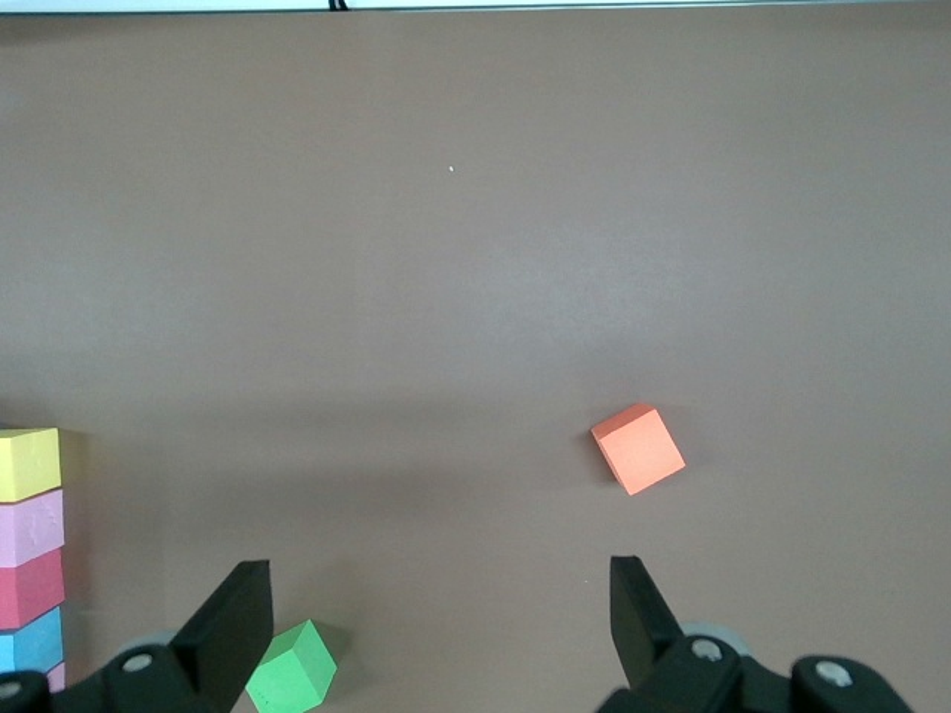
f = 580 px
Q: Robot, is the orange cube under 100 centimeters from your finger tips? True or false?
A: true
